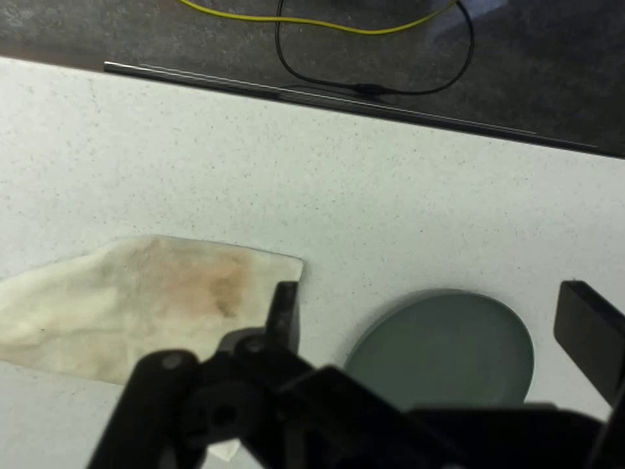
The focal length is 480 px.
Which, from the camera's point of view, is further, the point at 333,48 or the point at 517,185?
the point at 333,48

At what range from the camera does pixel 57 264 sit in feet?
1.540

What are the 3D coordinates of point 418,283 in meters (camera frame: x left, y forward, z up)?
(-0.126, 0.558, -0.058)

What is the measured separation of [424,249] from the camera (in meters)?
0.543

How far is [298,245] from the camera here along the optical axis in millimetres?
513

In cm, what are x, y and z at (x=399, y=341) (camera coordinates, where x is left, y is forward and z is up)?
(-10.5, 57.2, -12.9)

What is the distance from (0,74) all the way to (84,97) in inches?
2.55

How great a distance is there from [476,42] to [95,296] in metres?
1.286

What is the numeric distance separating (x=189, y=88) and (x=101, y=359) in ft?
0.942

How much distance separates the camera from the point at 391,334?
56.6 cm

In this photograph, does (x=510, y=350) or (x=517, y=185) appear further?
(x=510, y=350)

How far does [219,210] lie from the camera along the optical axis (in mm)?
484

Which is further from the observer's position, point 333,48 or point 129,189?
point 333,48

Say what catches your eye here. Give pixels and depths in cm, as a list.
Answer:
- floor [111, 32]: 120.4 cm

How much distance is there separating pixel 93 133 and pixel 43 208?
3.34 inches

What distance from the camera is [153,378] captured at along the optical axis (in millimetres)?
103

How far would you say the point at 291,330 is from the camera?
130mm

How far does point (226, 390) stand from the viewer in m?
0.113
